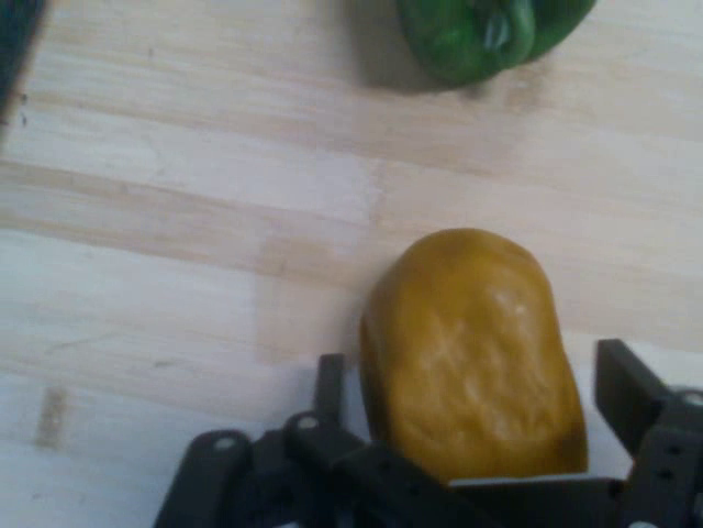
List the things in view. Yellow-brown lumpy object, green pepper, black gripper, wooden surface, dark object at the corner
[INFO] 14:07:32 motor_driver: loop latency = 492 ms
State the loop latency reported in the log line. The reported loop latency is 492 ms.
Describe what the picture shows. A black gripper is positioned around a lumpy yellow-brown object on a light wooden surface, with part of a green pepper at the top edge.
Please give distance of the yellow-orange potato at x=472, y=342 from the point at x=166, y=220. Give it in inches. 4.7 inches.
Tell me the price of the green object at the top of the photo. Can't tell from the photo.
